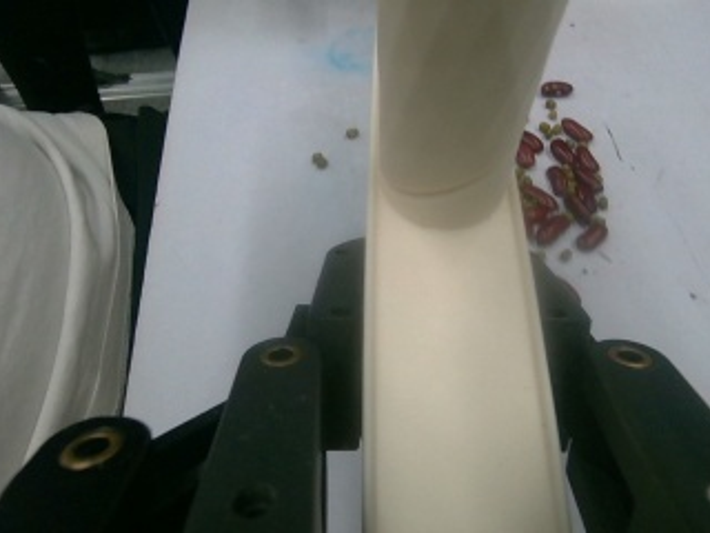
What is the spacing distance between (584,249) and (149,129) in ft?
0.88

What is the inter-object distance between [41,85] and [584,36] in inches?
15.38

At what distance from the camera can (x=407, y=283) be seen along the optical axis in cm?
8.4

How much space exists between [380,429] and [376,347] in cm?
1.3

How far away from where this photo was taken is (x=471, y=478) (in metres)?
0.06

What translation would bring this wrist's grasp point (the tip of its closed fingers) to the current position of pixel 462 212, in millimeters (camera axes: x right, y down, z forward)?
(3, -17, -23)

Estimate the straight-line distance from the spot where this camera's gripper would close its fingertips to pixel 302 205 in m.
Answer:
0.10

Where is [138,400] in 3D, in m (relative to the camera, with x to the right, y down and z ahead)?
(-0.071, 0.044, 0.163)

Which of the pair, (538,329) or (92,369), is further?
(92,369)

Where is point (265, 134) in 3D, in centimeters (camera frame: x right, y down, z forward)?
(-4.2, -6.2, 23.0)

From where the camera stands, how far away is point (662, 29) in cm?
26.1

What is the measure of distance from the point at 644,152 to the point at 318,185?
14.8 centimetres

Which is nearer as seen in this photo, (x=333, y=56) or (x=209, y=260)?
(x=209, y=260)

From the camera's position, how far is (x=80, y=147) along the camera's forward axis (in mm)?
274

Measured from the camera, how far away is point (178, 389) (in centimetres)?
16.4

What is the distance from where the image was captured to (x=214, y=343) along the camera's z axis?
0.566 feet

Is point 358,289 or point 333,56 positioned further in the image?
point 333,56

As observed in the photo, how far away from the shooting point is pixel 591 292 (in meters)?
0.17

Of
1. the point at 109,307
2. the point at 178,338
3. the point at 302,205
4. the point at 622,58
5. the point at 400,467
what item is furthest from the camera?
the point at 622,58

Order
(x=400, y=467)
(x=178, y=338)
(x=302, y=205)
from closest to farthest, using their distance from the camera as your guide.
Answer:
(x=400, y=467) → (x=178, y=338) → (x=302, y=205)

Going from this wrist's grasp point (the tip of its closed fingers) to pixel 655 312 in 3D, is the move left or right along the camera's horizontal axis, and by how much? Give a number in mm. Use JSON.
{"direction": "right", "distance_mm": 92}

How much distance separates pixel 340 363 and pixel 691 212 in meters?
0.18

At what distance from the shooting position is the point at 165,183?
216mm

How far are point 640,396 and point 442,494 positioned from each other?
29mm

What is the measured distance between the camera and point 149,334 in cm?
17.6

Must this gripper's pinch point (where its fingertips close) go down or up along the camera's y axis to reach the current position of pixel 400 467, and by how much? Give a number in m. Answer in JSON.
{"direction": "down", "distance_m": 0.021}

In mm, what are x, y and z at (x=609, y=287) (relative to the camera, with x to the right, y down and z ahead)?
(95, 8, 174)
